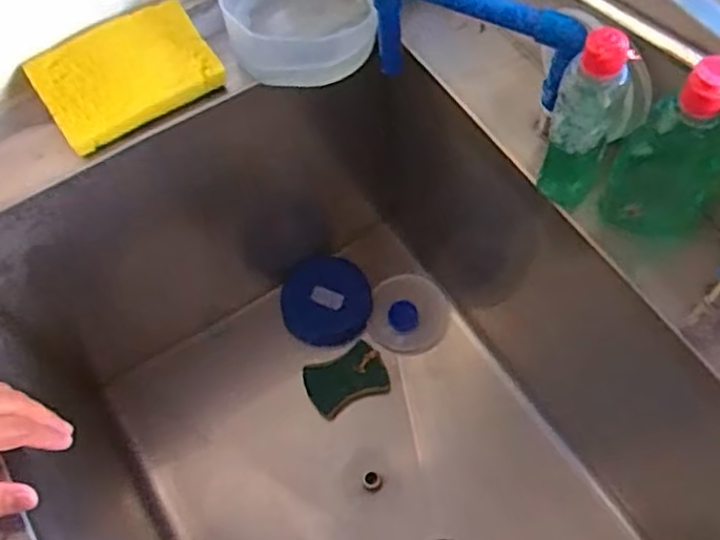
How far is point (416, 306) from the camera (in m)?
0.93
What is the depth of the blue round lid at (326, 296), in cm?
93.9
